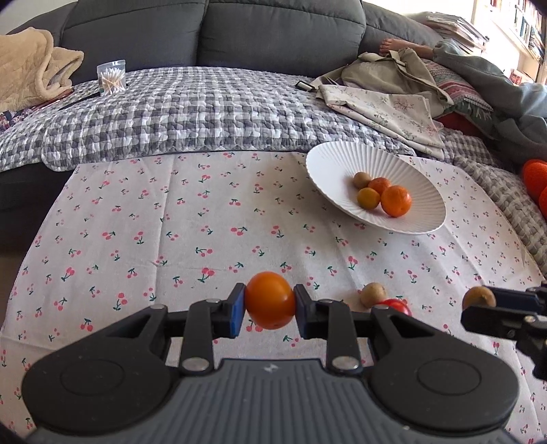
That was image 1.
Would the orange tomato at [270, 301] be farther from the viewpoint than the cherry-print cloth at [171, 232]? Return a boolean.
false
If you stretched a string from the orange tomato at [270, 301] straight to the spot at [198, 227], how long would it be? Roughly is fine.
about 0.17m
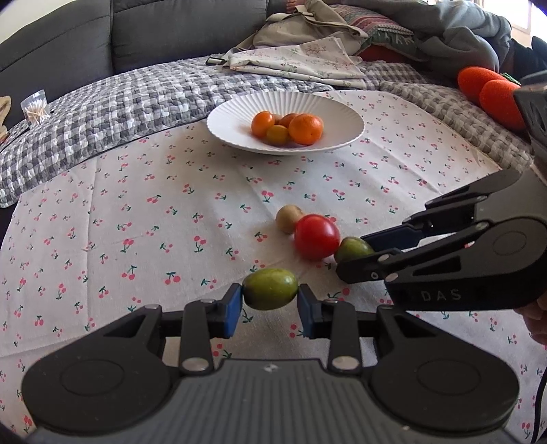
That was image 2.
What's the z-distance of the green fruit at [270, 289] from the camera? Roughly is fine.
about 0.14m
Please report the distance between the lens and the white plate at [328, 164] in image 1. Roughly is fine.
about 0.36m
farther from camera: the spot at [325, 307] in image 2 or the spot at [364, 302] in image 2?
the spot at [364, 302] in image 2
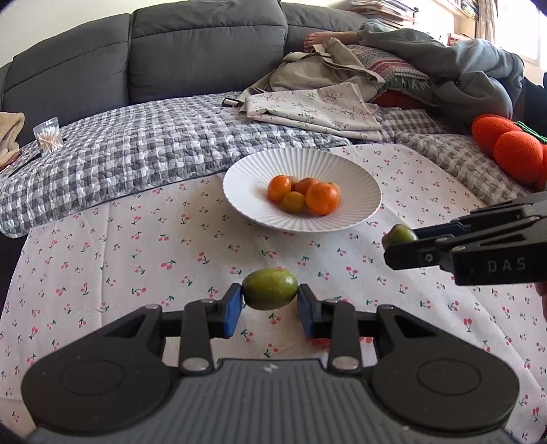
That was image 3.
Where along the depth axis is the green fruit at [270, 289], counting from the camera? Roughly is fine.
about 0.14m
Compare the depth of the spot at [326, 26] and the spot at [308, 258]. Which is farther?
the spot at [326, 26]
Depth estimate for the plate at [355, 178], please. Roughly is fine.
about 0.36m
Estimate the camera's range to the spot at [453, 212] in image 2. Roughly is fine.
about 0.14m
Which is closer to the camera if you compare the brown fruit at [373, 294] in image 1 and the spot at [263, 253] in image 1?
the brown fruit at [373, 294] in image 1
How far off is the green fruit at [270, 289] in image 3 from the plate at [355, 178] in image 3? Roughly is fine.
about 0.28m
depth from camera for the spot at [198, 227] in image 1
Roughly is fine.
about 0.28m
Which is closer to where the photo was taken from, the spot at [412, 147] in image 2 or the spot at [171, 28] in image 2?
the spot at [412, 147] in image 2
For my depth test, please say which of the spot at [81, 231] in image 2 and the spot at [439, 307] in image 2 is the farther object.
the spot at [81, 231] in image 2
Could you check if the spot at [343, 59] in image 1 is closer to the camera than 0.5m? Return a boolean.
false
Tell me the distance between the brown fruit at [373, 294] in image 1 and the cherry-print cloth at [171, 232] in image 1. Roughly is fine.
about 0.22m
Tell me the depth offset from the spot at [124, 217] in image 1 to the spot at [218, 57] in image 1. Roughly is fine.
about 0.43m
